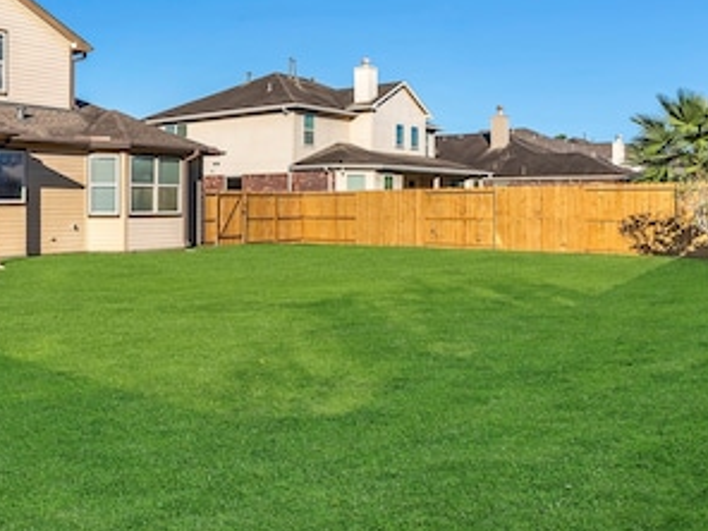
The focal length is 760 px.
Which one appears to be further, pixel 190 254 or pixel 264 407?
pixel 190 254

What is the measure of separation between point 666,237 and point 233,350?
16909 mm

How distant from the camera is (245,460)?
4.26 metres

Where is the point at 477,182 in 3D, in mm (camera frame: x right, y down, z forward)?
(5796, -4184, 39168)

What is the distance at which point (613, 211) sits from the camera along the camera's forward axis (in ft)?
72.1

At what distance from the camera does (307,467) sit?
423 cm

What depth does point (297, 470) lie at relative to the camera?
418 cm

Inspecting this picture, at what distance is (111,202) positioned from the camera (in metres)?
18.9

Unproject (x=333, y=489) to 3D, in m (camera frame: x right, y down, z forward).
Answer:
(-0.13, 1.10, 3.93)

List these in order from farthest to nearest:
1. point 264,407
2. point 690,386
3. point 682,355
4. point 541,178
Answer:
point 541,178 → point 682,355 → point 690,386 → point 264,407

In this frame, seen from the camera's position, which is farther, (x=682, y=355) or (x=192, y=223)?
(x=192, y=223)

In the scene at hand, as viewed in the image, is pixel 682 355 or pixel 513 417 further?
pixel 682 355

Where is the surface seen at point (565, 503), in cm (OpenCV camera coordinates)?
(94, 109, 393)

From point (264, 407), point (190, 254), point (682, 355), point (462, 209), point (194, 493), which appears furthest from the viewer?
point (462, 209)

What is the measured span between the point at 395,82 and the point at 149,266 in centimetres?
2114

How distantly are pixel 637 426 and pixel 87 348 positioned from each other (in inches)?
181

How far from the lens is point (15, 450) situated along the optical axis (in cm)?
415

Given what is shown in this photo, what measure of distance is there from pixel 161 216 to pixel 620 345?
14.6m

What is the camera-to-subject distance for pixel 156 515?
3.44 metres

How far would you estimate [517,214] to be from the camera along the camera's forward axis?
2313 cm

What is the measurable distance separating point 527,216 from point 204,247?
9.30m

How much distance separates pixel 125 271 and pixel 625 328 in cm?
910

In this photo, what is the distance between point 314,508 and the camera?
368 centimetres
